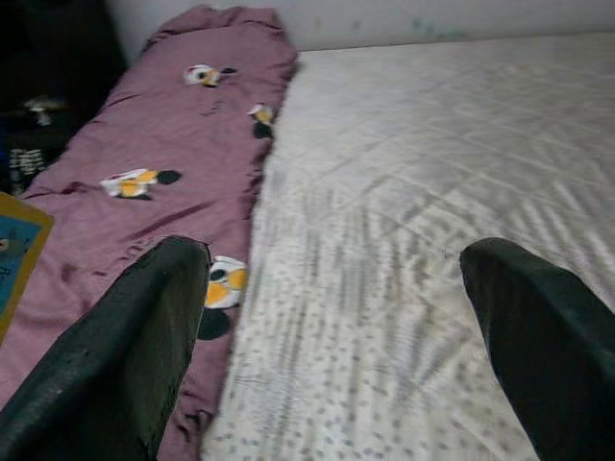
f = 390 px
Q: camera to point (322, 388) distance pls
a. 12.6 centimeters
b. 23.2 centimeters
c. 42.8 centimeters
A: c.
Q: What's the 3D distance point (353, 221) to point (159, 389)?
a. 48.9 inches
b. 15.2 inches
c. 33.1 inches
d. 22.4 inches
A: d.
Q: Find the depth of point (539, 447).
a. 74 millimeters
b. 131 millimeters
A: a.
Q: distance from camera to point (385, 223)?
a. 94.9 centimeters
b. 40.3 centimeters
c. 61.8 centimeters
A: c.
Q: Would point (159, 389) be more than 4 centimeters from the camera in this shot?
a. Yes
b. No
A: a.
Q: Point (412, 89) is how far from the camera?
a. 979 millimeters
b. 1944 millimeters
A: a.
